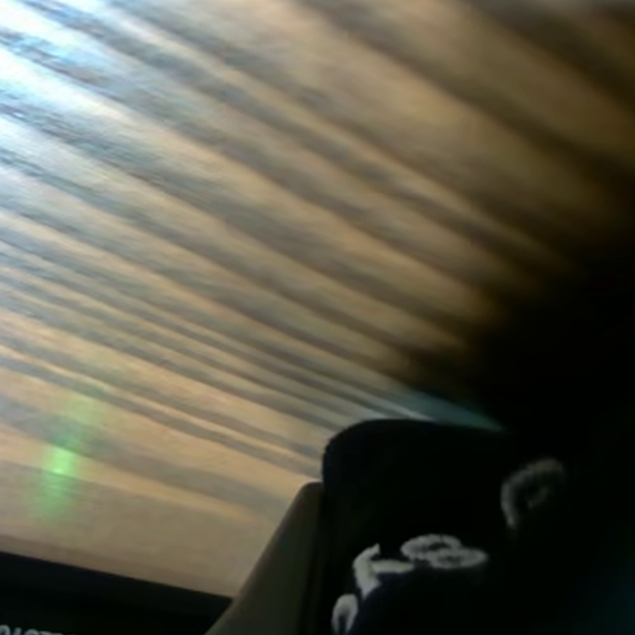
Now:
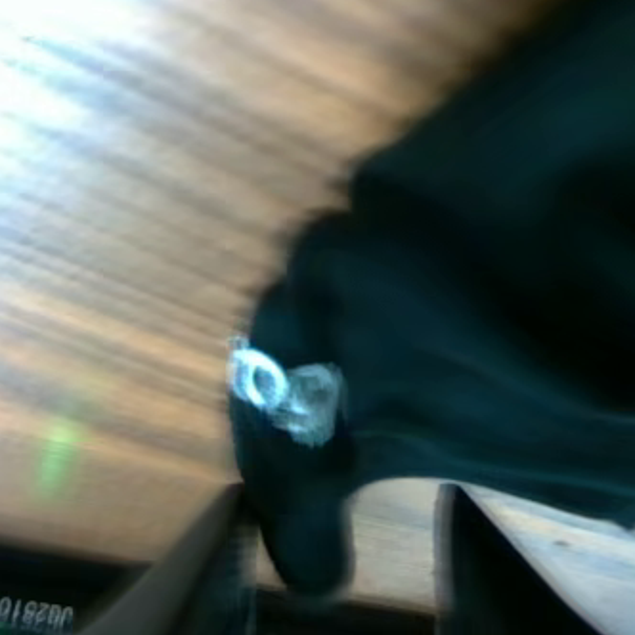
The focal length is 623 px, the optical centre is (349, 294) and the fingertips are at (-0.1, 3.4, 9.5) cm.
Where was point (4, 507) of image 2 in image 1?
[4, 529]
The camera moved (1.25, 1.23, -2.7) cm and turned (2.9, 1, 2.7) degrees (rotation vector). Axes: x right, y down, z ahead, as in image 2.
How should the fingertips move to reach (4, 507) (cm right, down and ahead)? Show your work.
Match in image 1: (4, 529)
Lens distortion: small
Corrected for the turn = (4, 529) rotated by (-2.9, -1, -2.7) degrees = (-5, 585)
Shift in y = 585 - 507 = 78 px
Pixels from centre = 585 - 294 = 291 px
Depth = (focal length * move down - pixels from centre * move ahead) / shift = (623 * 1.23 - 291 * (-2.7)) / 78 = (766.29 - (-785.7)) / 78 = 1551.99 / 78 = 19.9 cm
Right of the camera = (x - centre x) * depth / focal length = (4 - 349) * 19.9 / 623 = -11.0 cm
Down from the camera = (y - centre y) * depth / focal length = (507 - 294) * 19.9 / 623 = 6.8 cm
Offset = (right, down, depth) - fingertips = (-11.0, 6.8, 19.9) - (-0.1, 3.4, 9.5) = (-10.9, 3.4, 10.4) cm
Would the fingertips close on that exact spot? no
